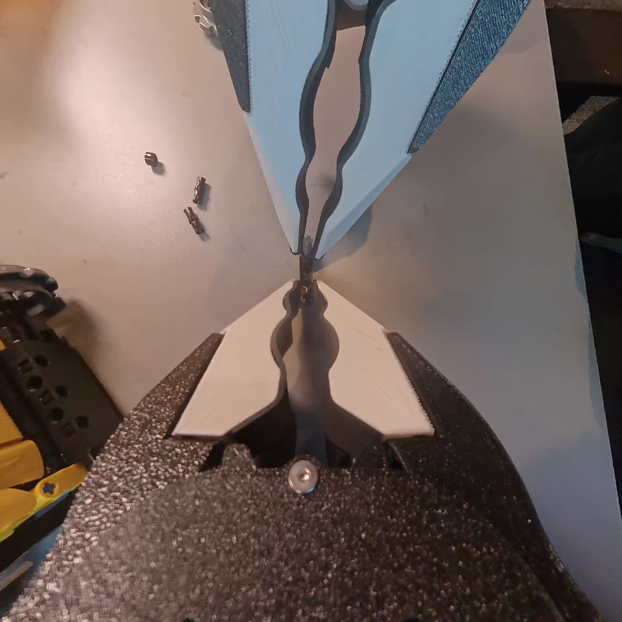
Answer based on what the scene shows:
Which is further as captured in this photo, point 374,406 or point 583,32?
point 583,32

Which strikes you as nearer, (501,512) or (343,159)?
(501,512)

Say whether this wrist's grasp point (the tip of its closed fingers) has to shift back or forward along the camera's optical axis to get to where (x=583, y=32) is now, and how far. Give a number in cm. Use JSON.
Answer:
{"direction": "forward", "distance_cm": 13.2}

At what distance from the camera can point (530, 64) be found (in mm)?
195

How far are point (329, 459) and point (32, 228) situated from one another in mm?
212

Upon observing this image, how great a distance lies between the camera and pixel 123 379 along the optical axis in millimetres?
140

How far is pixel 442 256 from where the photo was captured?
6.50 inches

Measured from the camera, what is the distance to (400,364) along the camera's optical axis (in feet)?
0.273

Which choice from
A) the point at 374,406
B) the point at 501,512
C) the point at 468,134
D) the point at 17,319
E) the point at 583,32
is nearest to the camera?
the point at 501,512

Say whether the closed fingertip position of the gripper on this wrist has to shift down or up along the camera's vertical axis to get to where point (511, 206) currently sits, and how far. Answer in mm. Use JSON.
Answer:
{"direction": "up", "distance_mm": 55}

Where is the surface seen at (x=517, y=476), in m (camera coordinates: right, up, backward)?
(0.044, -0.036, -0.056)

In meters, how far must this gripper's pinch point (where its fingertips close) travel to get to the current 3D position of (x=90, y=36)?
0.222

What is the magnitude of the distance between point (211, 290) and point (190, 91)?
0.135 metres

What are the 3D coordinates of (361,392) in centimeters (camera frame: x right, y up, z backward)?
(1.4, -2.3, -7.4)

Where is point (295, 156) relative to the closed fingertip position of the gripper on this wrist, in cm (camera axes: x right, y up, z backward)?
(-0.6, 4.6, 5.1)

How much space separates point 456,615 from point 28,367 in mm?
159

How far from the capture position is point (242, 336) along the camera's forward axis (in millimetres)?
95

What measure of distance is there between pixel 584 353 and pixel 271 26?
22.7 cm

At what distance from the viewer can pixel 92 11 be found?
17.5cm

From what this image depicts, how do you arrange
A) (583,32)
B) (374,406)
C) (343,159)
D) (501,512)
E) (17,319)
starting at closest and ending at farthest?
(501,512), (374,406), (343,159), (17,319), (583,32)

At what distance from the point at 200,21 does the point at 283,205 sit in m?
0.160

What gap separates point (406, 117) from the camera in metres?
0.090

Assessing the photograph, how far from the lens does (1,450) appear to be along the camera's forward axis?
8.6 centimetres

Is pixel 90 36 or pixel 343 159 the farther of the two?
pixel 90 36

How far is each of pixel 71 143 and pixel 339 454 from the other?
0.242m

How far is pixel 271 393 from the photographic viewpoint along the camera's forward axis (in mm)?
73

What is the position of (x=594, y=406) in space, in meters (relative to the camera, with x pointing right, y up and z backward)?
(0.168, -0.057, -0.155)
